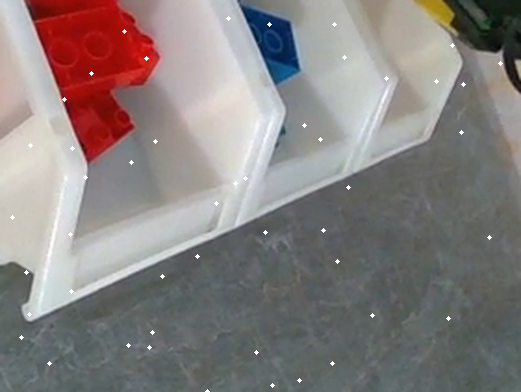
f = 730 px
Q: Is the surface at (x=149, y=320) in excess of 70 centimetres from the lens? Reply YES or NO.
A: NO.
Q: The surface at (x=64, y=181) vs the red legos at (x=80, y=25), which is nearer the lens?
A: The surface at (x=64, y=181).
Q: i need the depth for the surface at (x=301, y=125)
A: 45 centimetres.
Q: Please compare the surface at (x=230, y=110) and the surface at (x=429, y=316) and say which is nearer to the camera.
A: The surface at (x=230, y=110).
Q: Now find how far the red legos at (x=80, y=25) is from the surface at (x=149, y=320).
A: 14 centimetres.
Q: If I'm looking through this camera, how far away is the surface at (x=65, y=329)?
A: 31 centimetres.
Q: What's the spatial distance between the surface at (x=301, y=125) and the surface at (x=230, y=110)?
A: 12 centimetres.
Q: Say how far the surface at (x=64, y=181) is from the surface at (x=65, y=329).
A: 9 centimetres.
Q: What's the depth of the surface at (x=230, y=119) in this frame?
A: 33 centimetres.
